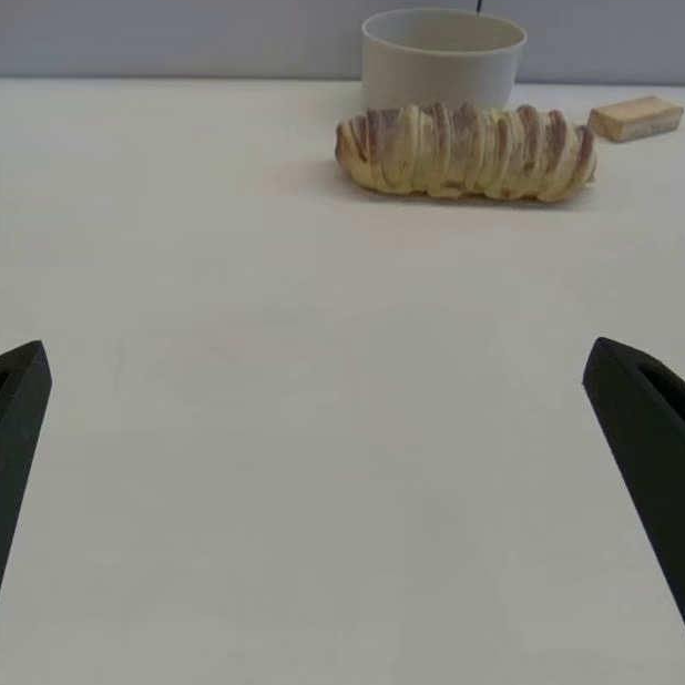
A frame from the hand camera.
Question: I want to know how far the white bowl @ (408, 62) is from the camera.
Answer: 46.4 cm

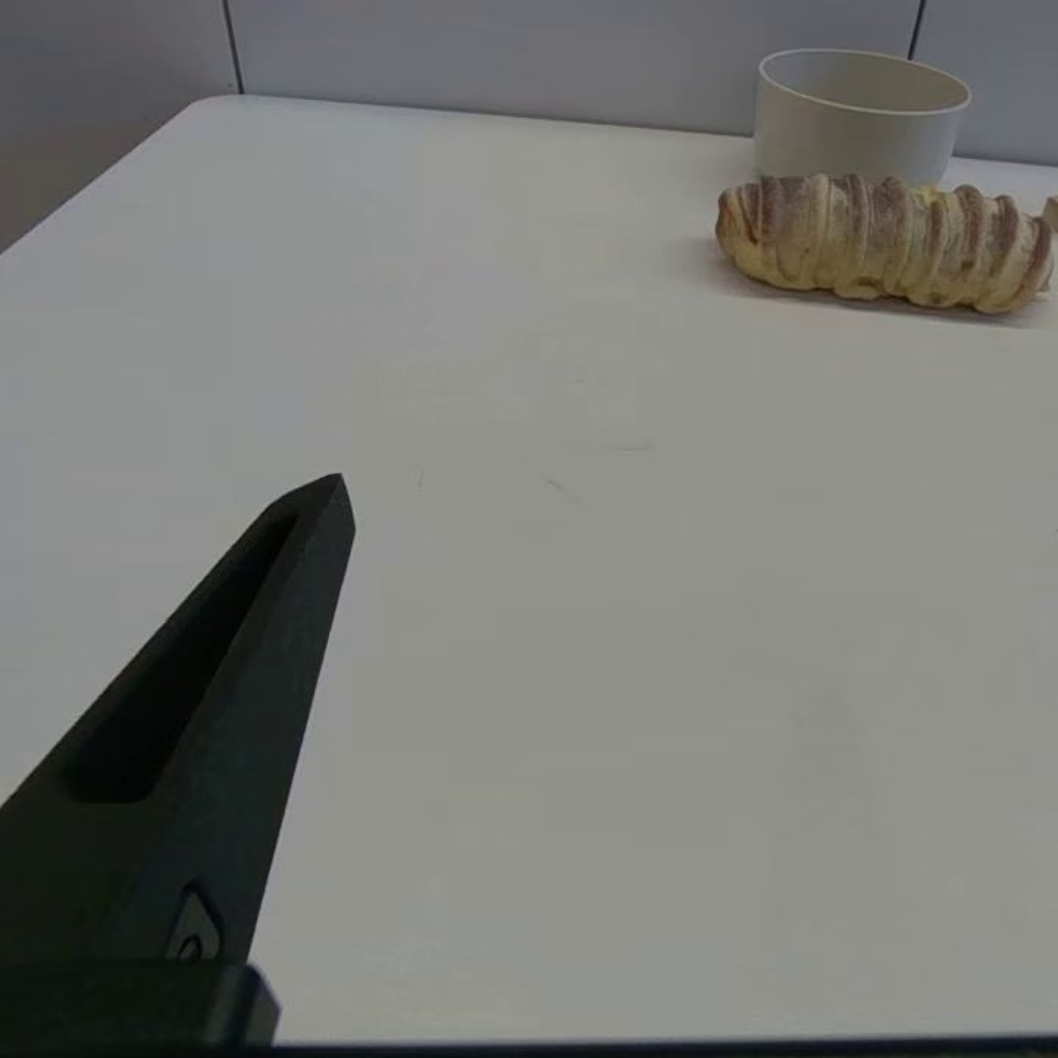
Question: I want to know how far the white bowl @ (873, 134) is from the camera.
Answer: 46.5 cm

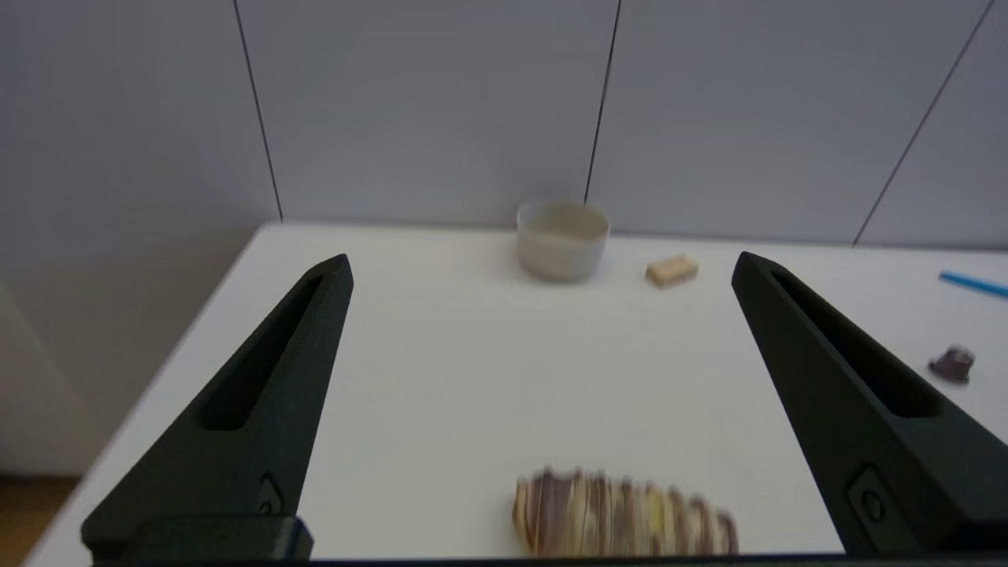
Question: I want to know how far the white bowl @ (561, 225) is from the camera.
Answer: 65.5 cm

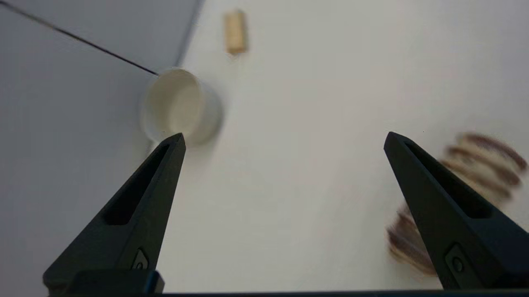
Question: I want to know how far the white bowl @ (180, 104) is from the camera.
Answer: 42.6 cm

